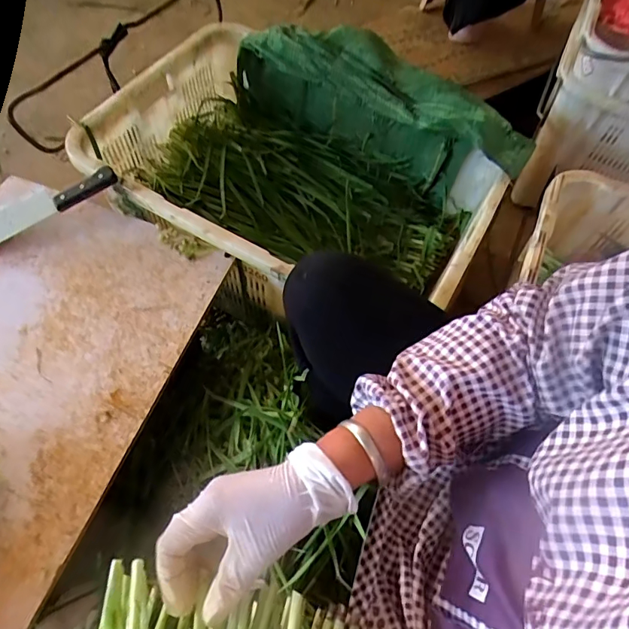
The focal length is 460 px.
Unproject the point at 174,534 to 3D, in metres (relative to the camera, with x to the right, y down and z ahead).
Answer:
(-0.098, 0.154, 0.326)

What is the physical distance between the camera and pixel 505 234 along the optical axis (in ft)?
3.383

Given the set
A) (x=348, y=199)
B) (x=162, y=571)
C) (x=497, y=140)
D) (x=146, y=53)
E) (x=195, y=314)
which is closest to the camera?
(x=162, y=571)

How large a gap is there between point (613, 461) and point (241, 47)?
85.4 cm

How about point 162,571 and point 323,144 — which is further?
point 323,144

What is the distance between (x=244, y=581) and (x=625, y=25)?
3.865 feet

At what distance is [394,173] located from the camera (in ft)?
3.141

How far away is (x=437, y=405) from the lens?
1.198 ft

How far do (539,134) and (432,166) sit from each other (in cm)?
30.4

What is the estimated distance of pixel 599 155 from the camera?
3.433ft

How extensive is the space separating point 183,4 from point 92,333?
899 mm

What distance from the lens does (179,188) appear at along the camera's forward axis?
0.862 meters

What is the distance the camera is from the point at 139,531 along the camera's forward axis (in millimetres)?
634

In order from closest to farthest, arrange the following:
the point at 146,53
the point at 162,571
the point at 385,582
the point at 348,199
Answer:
the point at 162,571, the point at 385,582, the point at 348,199, the point at 146,53

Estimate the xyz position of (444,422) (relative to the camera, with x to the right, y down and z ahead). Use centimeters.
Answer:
(10.1, 8.4, 36.2)

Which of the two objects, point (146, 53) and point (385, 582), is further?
point (146, 53)

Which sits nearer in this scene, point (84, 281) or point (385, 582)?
point (385, 582)

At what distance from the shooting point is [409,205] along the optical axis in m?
0.951

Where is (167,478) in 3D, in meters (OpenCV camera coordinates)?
(-0.202, 0.225, 0.638)

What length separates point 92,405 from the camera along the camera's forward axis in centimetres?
59.0

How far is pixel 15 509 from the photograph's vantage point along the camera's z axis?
530mm

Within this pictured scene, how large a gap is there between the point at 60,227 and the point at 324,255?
44.6cm

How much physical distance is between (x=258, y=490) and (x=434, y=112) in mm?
674
